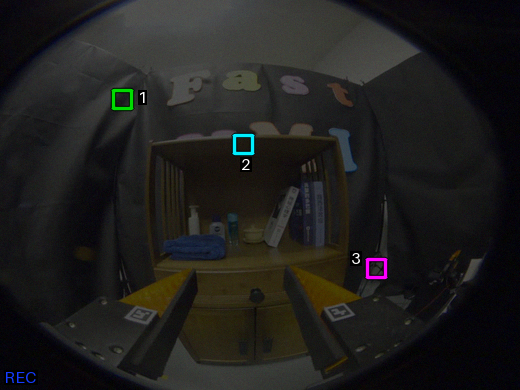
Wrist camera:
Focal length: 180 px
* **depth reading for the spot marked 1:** 66.1 cm.
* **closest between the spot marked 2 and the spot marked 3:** The spot marked 2.
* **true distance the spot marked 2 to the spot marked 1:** 91.2 cm.
